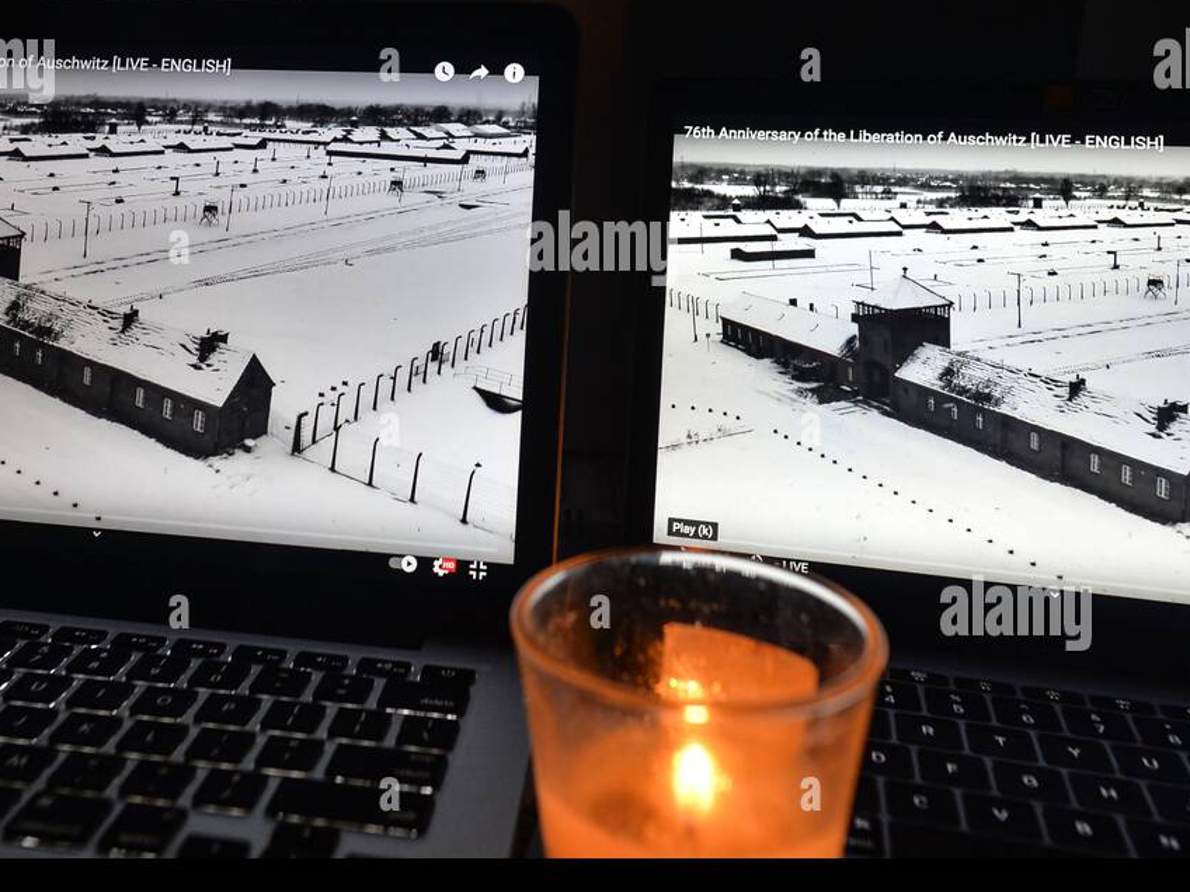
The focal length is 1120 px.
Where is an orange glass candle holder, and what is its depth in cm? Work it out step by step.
Pixel: (693, 704)
Edges: (522, 679), (865, 730)
Size in pixels = √((865 − 522)² + (730 − 679)²) = 347 px
Physical size ≈ 7.6 cm
Distance from the camera = focal length × physical size / size in pixels = 1120 × 7.6 / 347 = 24.5 cm
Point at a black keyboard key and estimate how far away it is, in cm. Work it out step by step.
Pixel: (351, 807)
Edges: (268, 800), (430, 815)
Size in pixels = √((430 − 268)² + (815 − 800)²) = 163 px
Physical size ≈ 4.1 cm
Distance from the camera = focal length × physical size / size in pixels = 1120 × 4.1 / 163 = 28.2 cm
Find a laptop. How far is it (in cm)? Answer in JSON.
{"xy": [709, 41], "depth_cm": 45.1}
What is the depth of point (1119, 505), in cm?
35.1
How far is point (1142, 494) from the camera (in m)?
0.350
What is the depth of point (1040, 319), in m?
0.371
